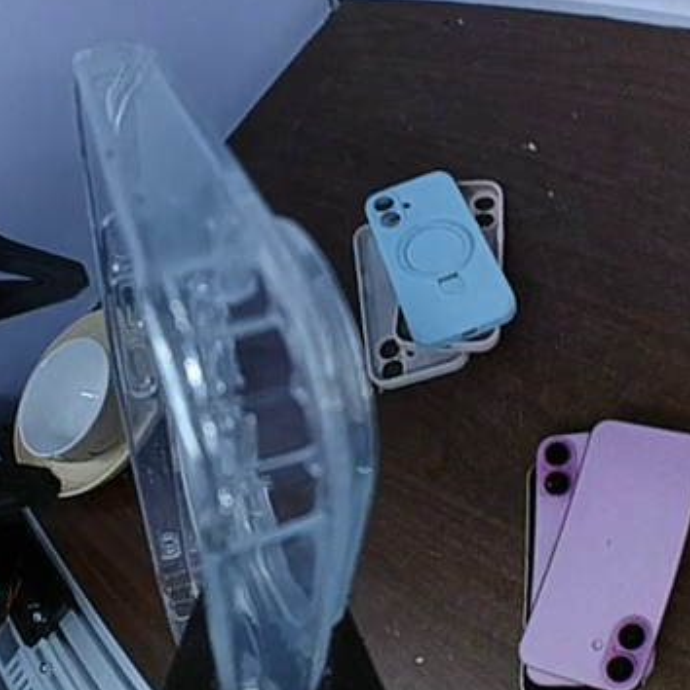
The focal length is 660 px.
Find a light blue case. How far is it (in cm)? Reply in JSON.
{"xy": [451, 289], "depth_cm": 44.2}
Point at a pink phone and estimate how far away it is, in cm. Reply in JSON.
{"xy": [603, 593], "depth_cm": 28.6}
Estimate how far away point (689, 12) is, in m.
0.49
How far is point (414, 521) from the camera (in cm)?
40.2
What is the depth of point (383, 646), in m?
0.36
